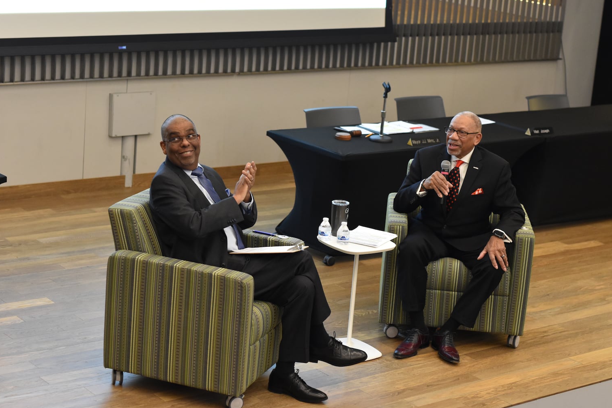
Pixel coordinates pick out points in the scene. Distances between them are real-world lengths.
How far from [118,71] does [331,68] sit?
2.75 meters

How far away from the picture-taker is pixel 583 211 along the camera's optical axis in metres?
12.1

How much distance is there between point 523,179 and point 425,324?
13.2 ft

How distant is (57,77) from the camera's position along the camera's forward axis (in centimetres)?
1171

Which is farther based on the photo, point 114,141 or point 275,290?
point 114,141

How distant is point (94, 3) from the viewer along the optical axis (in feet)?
38.4

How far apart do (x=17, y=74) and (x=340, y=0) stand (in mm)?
3823

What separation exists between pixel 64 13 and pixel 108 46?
1.72ft

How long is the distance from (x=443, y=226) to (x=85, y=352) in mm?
2067

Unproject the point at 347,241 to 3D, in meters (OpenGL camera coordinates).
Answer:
(0.21, -0.19, -7.43)

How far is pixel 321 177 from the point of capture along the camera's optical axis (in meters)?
9.89

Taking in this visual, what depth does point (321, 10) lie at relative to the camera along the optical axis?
45.4 feet

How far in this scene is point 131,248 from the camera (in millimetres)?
6497

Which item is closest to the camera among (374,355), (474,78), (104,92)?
(374,355)

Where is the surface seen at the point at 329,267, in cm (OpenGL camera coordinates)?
(16, -44, -993)

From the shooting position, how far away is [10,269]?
360 inches

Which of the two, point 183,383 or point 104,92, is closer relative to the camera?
point 183,383

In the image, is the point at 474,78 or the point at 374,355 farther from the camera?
the point at 474,78

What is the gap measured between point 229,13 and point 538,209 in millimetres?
3321

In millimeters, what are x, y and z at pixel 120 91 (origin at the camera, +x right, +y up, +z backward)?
(-1581, 958, -12388)

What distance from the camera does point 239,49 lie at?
43.4 ft

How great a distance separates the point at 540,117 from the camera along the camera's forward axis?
12.3m

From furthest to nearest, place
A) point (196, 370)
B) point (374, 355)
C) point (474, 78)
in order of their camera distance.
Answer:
point (474, 78) > point (374, 355) > point (196, 370)
